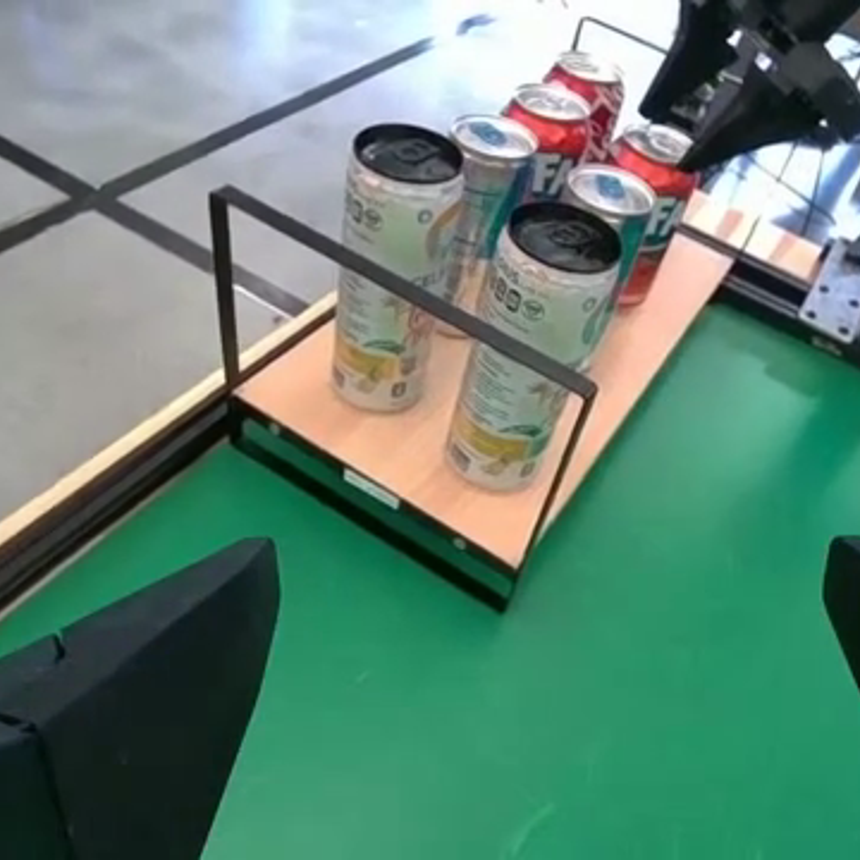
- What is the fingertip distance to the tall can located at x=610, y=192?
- Approximately 14.8 in
